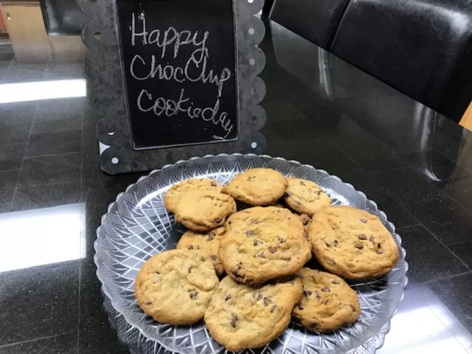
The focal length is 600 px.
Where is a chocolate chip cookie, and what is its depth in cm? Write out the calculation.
Location: (263, 244)
Edge pixels: (219, 253), (306, 234)
Apparent size = sqrt((306 - 219)^2 + (253 - 234)^2) = 89 px
Actual size: about 8.3 cm
Depth = focal length * actual size / apparent size = 600 * 8.3 / 89 = 56.0 cm
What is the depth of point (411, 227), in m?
0.681
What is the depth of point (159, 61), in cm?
71.0
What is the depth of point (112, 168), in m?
0.746
